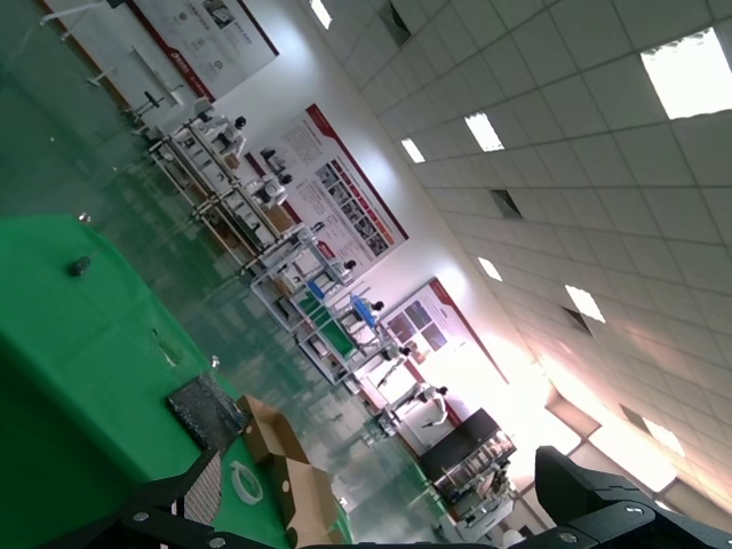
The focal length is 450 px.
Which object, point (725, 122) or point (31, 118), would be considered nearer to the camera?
point (725, 122)

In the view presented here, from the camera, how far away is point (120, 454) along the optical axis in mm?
706

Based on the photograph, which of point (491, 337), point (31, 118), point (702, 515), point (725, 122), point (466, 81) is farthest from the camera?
point (491, 337)

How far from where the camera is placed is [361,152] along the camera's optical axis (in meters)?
8.151

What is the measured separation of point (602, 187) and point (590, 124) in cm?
71.3

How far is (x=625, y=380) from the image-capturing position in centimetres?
669.6

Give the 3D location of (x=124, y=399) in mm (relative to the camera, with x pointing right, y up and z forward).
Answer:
(-430, -229, 802)

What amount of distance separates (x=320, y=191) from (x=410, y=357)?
11.864 ft

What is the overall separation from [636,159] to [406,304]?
5444 millimetres

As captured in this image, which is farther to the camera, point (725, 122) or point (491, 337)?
point (491, 337)

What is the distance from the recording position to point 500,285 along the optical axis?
858.2 cm

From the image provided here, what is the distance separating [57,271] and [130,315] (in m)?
0.193

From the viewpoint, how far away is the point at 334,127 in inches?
312.96

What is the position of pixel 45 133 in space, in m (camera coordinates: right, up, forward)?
(-2.904, 1.274, 4.054)

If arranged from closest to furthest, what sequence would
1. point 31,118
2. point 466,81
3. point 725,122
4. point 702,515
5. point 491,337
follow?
point 725,122
point 31,118
point 466,81
point 702,515
point 491,337

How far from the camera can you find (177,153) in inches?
256.14

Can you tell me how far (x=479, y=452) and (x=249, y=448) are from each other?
8396mm

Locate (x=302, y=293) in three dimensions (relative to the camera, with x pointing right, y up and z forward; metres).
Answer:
(-0.954, -0.328, 7.103)

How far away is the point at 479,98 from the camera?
5.091 meters

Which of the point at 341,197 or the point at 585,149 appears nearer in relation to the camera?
the point at 585,149

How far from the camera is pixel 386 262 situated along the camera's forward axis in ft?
28.095

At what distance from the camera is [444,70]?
531.0cm

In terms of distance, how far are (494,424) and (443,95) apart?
6.305 m
